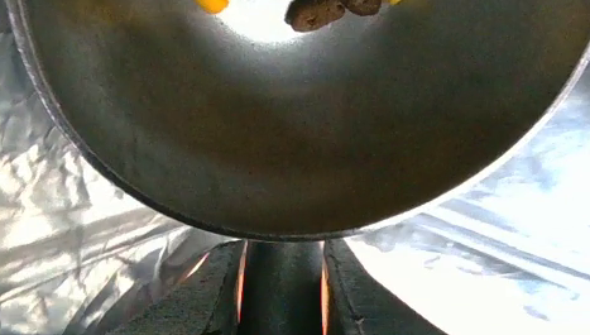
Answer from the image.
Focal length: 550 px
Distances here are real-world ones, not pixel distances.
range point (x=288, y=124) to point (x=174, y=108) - 0.026m.
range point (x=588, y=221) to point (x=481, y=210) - 0.053m.
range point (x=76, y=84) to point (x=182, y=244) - 0.082m.
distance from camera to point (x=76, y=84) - 0.094m.
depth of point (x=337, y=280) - 0.100m.
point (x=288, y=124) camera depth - 0.126m.
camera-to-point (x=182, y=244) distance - 0.166m.
